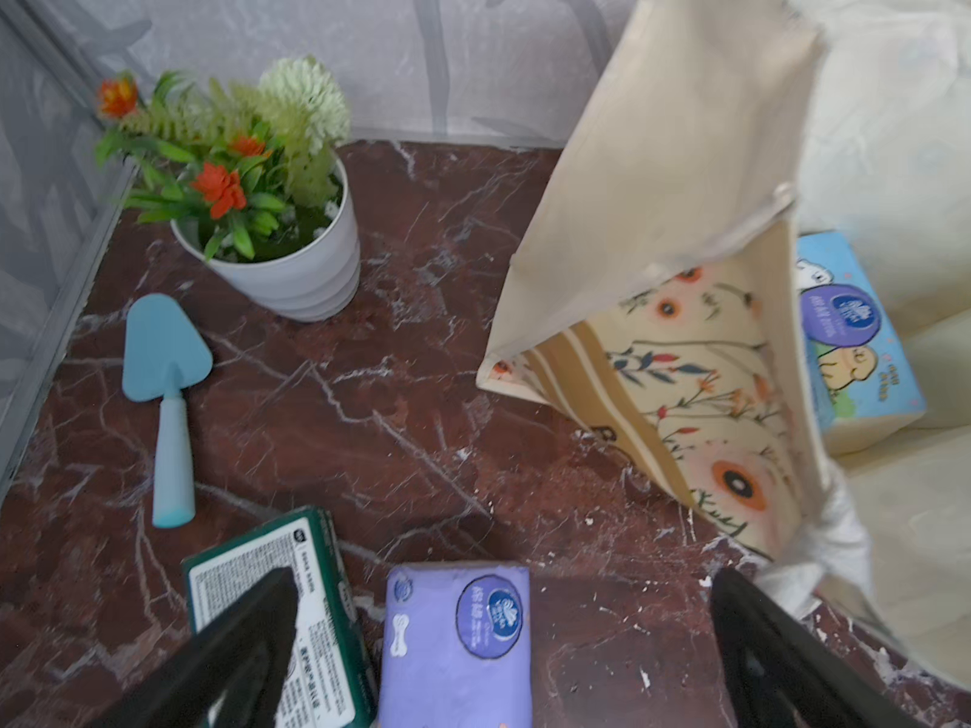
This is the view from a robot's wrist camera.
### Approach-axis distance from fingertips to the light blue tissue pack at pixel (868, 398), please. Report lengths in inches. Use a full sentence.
The light blue tissue pack at pixel (868, 398) lies ahead of the gripper tips, along the gripper axis, by 6.0 in.

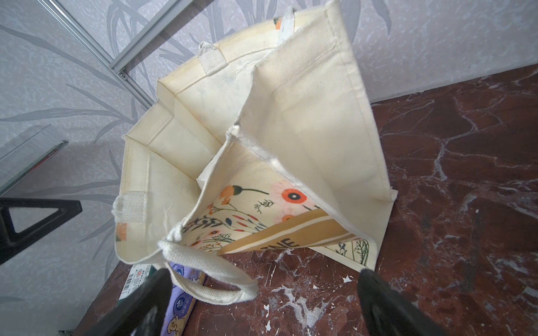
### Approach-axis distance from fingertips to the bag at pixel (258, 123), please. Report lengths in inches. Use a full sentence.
The bag at pixel (258, 123) lies ahead of the gripper tips, along the gripper axis, by 3.0 in.

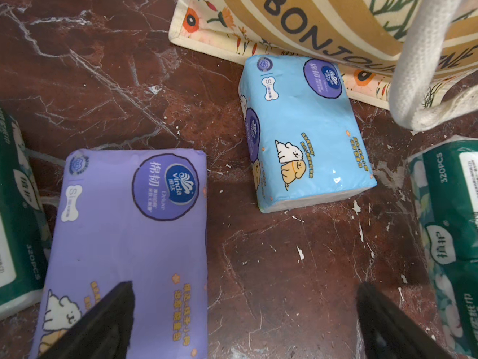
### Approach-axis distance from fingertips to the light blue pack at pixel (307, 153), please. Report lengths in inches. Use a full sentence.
The light blue pack at pixel (307, 153) lies ahead of the gripper tips, along the gripper axis, by 4.8 in.

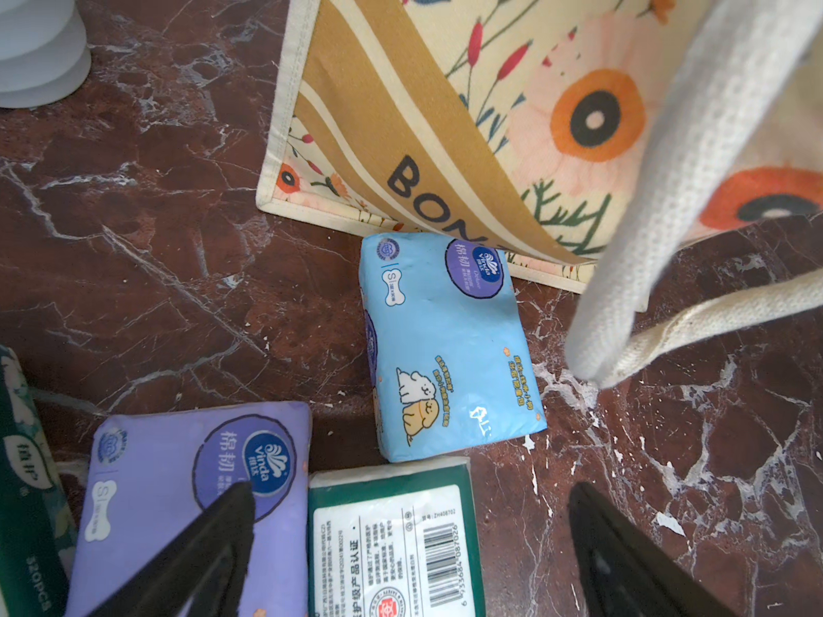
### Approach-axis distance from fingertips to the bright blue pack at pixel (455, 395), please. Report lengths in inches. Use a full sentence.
The bright blue pack at pixel (455, 395) lies ahead of the gripper tips, along the gripper axis, by 3.8 in.

